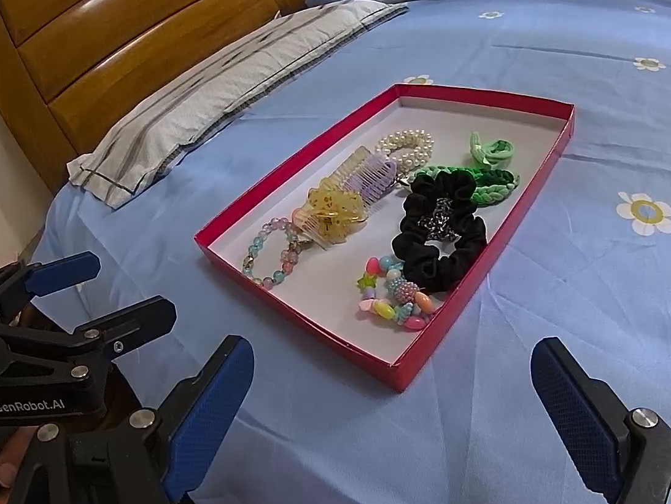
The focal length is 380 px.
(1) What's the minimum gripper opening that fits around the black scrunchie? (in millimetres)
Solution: 57 millimeters
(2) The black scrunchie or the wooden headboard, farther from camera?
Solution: the wooden headboard
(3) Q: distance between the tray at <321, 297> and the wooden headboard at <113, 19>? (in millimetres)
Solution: 933 millimeters
